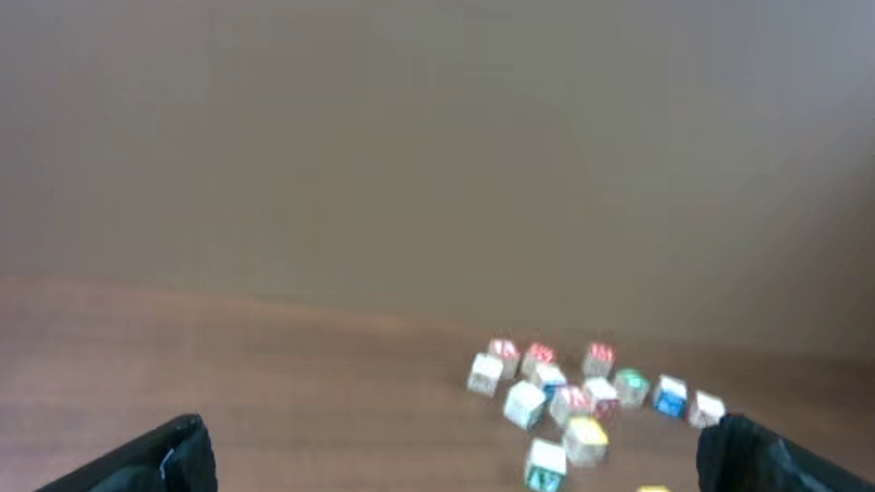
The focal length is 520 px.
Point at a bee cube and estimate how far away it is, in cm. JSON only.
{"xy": [524, 400], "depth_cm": 52.8}
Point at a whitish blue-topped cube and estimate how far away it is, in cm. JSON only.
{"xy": [671, 390], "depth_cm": 61.1}
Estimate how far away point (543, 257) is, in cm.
68.8
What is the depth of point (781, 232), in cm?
74.6
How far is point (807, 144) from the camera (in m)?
0.689
